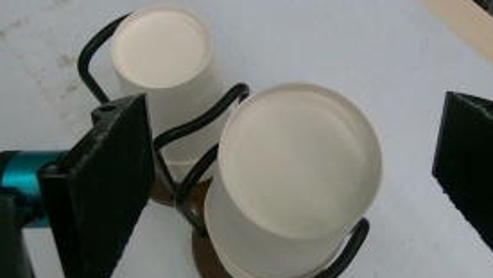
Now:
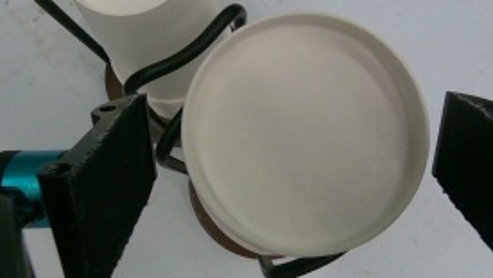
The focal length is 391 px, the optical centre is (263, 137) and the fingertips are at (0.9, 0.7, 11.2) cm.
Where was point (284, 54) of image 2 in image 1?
[283, 115]
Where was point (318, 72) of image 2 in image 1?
[308, 128]
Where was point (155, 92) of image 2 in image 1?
[171, 154]
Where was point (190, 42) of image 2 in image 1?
[206, 110]
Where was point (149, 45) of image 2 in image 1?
[173, 113]
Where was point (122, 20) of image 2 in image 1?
[154, 91]
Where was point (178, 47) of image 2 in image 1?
[195, 115]
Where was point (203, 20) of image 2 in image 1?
[216, 96]
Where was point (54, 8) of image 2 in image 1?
[93, 82]
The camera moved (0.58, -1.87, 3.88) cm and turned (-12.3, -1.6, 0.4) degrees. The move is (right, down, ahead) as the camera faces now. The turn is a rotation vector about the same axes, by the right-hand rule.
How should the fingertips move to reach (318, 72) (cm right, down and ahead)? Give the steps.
Same point in image 1: (308, 128)
Lens distortion: small
Corrected for the turn = (308, 128) rotated by (12.3, 1.6, -0.4) degrees = (320, 42)
Parallax in y = 42 - 72 = -30 px
Pixels from centre = 42 - 137 = -95 px
Depth = (focal length * move down - pixels from centre * move ahead) / parallax = (391 * (-1.87) - (-95) * 3.88) / (-30) = (-731.17 - (-368.6)) / (-30) = -362.57 / (-30) = 12.1 cm
Right of the camera = (x - centre x) * depth / focal length = (318 - 263) * 12.1 / 391 = 1.7 cm
Down from the camera = (y - centre y) * depth / focal length = (72 - 137) * 12.1 / 391 = -2.0 cm
From the fingertips = (right, down, depth) - fingertips = (1.7, -2.0, 12.1) - (0.9, 0.7, 11.2) = (0.8, -2.7, 0.9) cm
Between the fingers? no
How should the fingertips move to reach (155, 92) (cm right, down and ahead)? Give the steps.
Same point in image 1: (171, 154)
Lens distortion: small
Corrected for the turn = (171, 154) rotated by (12.3, 1.6, -0.4) degrees = (181, 70)
Parallax in x = 181 - 155 = 26 px
Pixels from centre = 181 - 263 = -82 px
Depth = (focal length * move right - pixels from centre * move ahead) / parallax = (391 * 0.58 - (-82) * 3.88) / 26 = (226.78 - (-318.16)) / 26 = 544.94 / 26 = 21.0 cm
Right of the camera = (x - centre x) * depth / focal length = (155 - 263) * 21.0 / 391 = -5.8 cm
Down from the camera = (y - centre y) * depth / focal length = (92 - 137) * 21.0 / 391 = -2.4 cm
From the fingertips = (right, down, depth) - fingertips = (-5.8, -2.4, 21.0) - (0.9, 0.7, 11.2) = (-6.7, -3.1, 9.8) cm
Between the fingers? no
